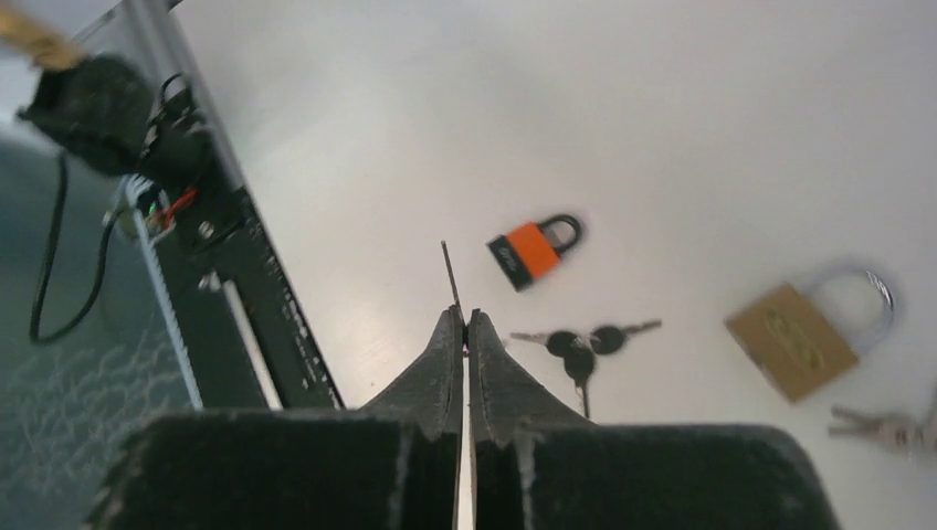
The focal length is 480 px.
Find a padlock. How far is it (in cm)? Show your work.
Position in the image: (801, 352)
Edges: (756, 364), (884, 284)
Apparent size = √((884 − 756)² + (364 − 284)²) = 151 px
Real size ≈ 10.6 cm
Depth = focal length × real size / apparent size = 480 × 10.6 / 151 = 33.7 cm
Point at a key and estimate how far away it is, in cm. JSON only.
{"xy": [610, 337], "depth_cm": 35.6}
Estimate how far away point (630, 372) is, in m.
0.35
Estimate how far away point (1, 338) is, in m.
0.52
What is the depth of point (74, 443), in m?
0.46
